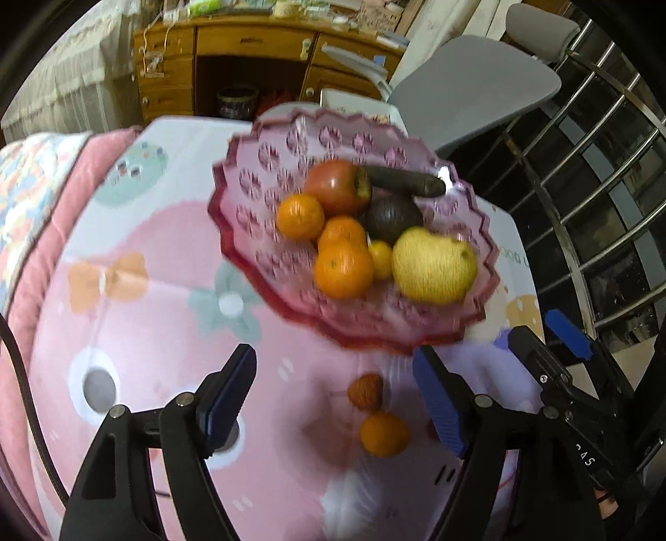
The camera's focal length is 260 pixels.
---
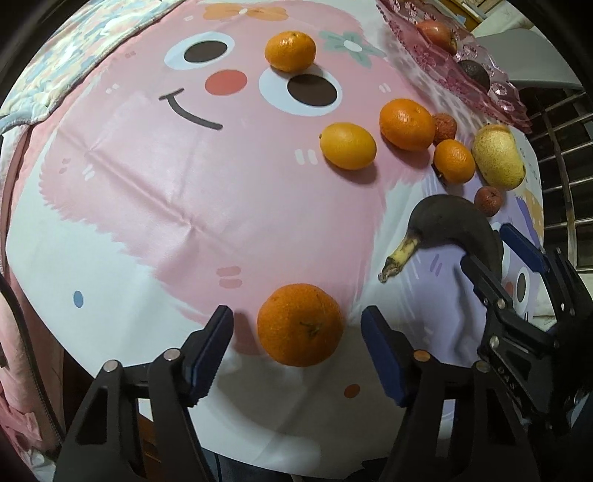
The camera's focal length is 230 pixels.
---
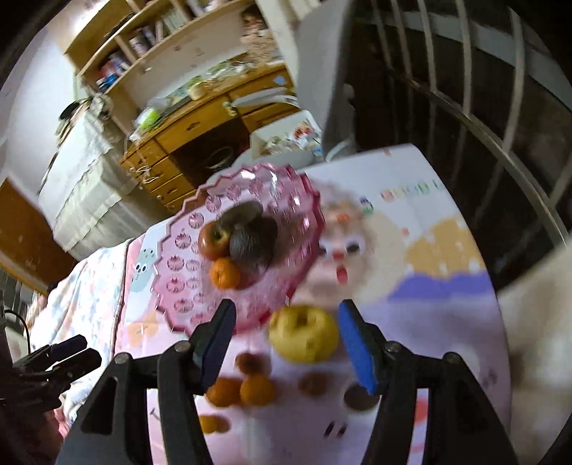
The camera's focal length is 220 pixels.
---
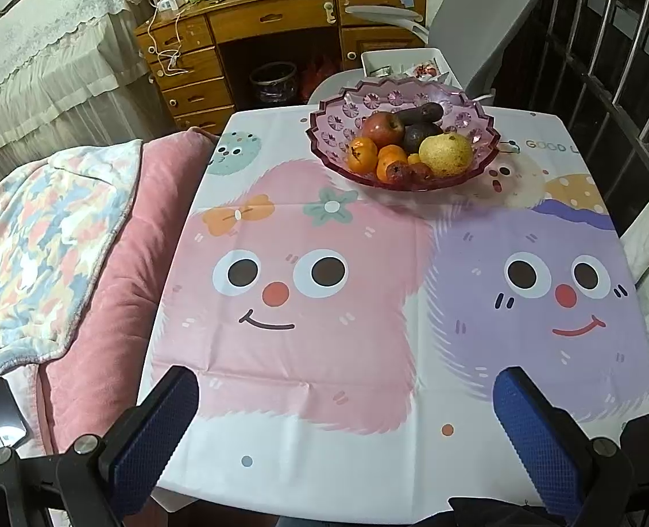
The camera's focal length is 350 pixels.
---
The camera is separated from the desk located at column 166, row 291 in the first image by 18.9 cm.
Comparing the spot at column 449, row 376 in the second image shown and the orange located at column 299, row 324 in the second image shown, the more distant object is the orange located at column 299, row 324 in the second image shown.
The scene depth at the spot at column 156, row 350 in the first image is 16.8 cm.
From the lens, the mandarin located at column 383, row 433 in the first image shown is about 15.9 cm away.
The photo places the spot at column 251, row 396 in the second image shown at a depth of 12.6 cm.
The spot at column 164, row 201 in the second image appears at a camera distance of 12.5 cm.
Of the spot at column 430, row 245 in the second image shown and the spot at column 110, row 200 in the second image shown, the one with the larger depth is the spot at column 430, row 245 in the second image shown.
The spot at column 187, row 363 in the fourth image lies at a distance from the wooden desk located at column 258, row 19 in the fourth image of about 123.9 cm.
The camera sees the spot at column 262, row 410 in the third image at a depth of 21.0 cm.
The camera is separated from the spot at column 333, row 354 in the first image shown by 20.9 cm.
